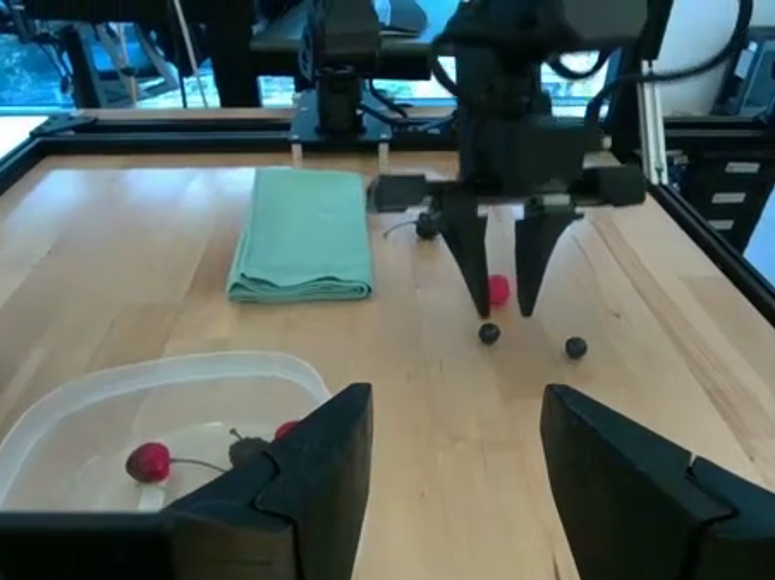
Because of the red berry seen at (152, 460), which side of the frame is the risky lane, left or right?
left
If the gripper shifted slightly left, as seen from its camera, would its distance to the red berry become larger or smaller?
smaller
